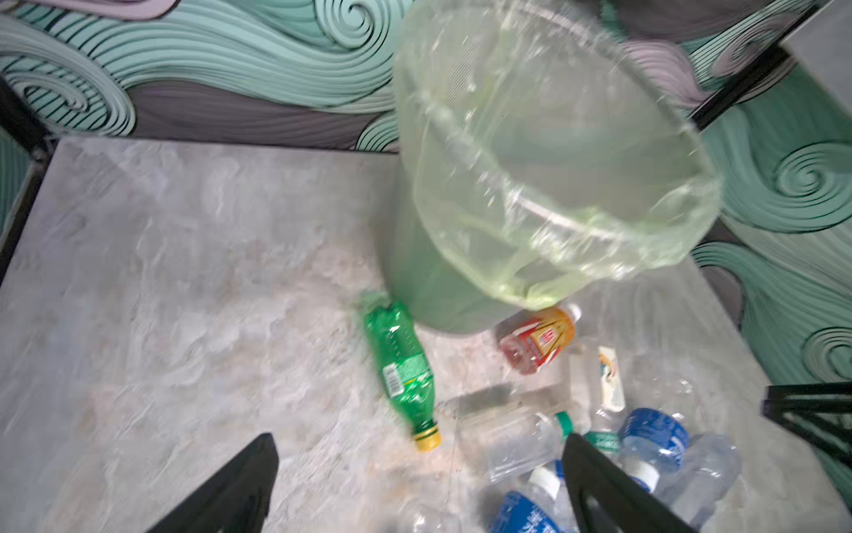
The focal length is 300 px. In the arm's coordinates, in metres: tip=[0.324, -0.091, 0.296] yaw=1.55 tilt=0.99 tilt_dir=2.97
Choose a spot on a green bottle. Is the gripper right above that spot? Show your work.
Green bottle: pixel (400, 358)
Where the gripper would land: (359, 452)
Error right in the image ≈ 0.035 m
Error up in the image ≈ 0.088 m
Image right, in the arm's axes = (cos(yaw), sin(yaw)) = (cos(1.55), sin(1.55)) = (0.021, 1.000)
Image up, in the arm's axes = (-sin(yaw), cos(yaw)) = (-1.000, 0.021)
Move = error right × image right + error up × image up = 0.035 × (0.021, 1.000) + 0.088 × (-1.000, 0.021) = (-0.087, 0.037) m
New position = tip + move = (0.324, -0.091) + (-0.087, 0.037) = (0.237, -0.054) m
Length of the move = √((-0.087)² + 0.037²) = 0.095 m
Lined up (within 0.02 m)? 0.095 ≥ 0.02, so no
